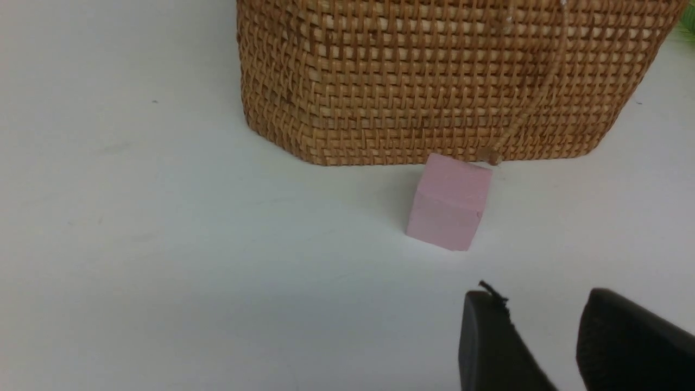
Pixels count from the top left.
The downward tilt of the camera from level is 45 degrees.
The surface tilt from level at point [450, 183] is 6 degrees.
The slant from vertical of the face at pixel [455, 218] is 0 degrees.
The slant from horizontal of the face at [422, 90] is 89 degrees.
